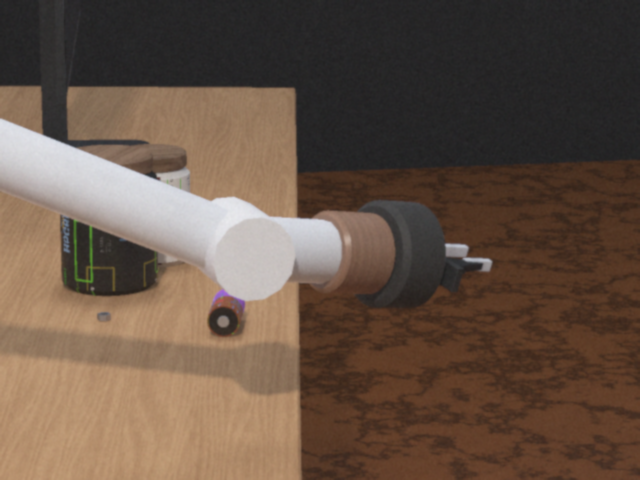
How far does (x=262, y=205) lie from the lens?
200.6 centimetres

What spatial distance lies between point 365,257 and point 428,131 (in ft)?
13.49

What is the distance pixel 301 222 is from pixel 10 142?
8.12 inches

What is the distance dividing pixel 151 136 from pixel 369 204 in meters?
0.95

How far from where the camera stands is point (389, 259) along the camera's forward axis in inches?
54.56

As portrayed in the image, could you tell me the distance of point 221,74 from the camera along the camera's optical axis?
208.78 inches

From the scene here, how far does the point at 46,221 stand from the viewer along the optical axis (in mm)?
1934

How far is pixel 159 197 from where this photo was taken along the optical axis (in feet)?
4.30

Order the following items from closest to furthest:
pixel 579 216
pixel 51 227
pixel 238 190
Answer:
1. pixel 51 227
2. pixel 238 190
3. pixel 579 216

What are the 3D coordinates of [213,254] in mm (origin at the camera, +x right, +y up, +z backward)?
(-69, -9, -1306)

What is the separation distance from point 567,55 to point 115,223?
14.083 ft

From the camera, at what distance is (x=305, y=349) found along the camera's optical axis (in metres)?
3.88

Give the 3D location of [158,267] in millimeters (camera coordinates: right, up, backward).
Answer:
(-142, -24, -1771)

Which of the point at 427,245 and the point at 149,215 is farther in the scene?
the point at 427,245

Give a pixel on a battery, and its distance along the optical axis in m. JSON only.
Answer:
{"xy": [225, 314], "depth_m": 1.566}

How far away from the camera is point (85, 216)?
130.7 cm

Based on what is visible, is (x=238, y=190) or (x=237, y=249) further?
(x=238, y=190)

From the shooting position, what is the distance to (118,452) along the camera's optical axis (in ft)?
4.33
